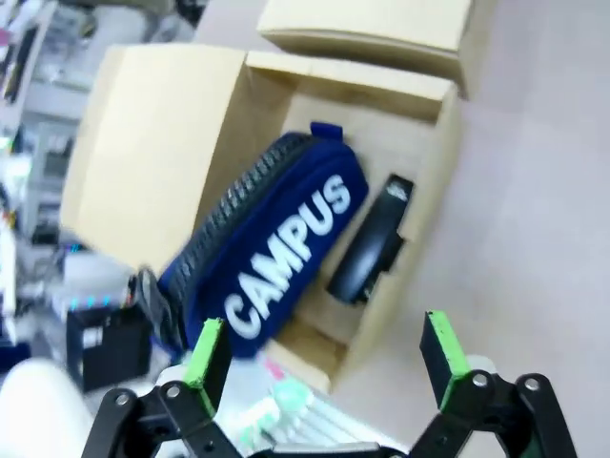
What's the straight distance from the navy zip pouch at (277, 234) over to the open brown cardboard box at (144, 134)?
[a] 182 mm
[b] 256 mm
[a]
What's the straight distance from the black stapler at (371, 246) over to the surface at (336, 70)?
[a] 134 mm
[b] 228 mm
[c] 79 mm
[a]
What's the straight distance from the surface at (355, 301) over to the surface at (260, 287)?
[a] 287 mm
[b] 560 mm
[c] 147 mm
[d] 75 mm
[d]
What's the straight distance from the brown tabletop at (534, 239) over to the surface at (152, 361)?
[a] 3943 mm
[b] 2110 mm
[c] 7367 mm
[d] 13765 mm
[b]
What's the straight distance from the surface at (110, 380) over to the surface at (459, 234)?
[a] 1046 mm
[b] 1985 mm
[b]
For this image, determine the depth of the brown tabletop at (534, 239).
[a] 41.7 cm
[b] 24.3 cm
[b]
